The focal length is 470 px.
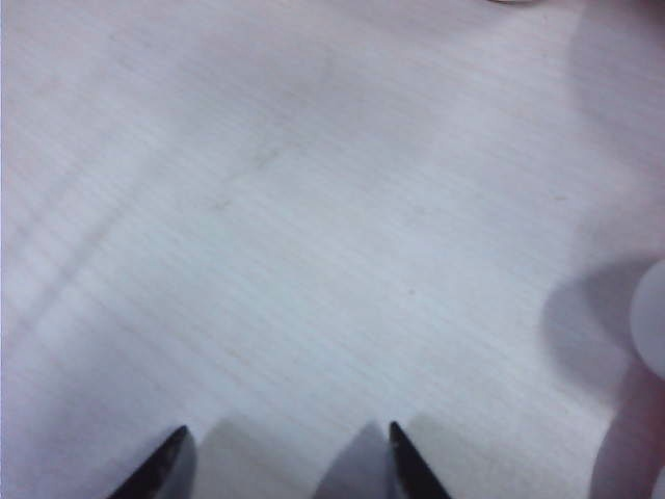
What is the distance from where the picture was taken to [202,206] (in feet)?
0.400

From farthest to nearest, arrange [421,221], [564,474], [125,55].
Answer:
[125,55]
[421,221]
[564,474]

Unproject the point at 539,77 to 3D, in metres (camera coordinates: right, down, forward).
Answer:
(0.056, -0.048, 0.133)

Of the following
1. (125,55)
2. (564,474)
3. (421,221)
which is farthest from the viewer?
(125,55)

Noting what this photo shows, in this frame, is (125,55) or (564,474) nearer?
(564,474)

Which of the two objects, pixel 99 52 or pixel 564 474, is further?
pixel 99 52

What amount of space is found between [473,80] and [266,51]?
2.36 inches

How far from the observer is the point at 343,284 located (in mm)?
114

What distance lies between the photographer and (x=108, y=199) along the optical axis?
123mm

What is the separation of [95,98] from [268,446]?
10.6 centimetres

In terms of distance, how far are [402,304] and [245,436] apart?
46 millimetres

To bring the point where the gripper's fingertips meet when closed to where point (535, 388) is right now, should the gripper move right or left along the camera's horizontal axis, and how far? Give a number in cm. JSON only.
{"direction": "right", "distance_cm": 5.2}

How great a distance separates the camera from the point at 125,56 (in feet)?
0.457

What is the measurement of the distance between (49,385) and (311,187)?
7.6 cm

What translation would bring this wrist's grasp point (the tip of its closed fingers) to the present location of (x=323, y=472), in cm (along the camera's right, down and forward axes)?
(0.6, 1.0, 0.4)

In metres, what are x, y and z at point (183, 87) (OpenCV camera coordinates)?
(-0.044, -0.045, 0.135)

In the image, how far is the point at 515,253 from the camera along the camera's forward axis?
11.6 centimetres

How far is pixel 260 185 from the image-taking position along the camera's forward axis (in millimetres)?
124

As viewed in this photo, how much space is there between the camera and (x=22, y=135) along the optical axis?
13.1cm

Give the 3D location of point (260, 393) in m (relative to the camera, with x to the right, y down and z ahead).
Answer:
(-0.017, 0.032, 0.106)

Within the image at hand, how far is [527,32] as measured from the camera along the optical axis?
5.46 inches

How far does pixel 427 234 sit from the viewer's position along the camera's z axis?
4.64 inches

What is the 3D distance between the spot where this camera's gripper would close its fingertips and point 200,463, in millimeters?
23

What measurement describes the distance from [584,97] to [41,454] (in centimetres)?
16.0

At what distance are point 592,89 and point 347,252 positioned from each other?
0.083 meters

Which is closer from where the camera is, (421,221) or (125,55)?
(421,221)
